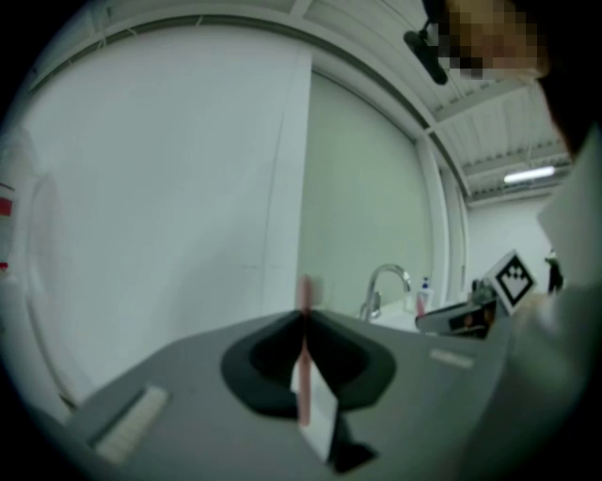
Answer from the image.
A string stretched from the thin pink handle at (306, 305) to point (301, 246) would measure 17 inches.
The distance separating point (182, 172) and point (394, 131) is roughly 69 inches.
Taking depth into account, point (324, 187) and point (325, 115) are 20 inches apart.
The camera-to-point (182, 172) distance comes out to 11 inches.
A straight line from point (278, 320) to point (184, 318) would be 14 inches long.
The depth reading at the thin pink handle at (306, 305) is 4 inches.
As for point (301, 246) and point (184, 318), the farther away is point (301, 246).
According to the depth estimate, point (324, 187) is 23 inches from the camera.
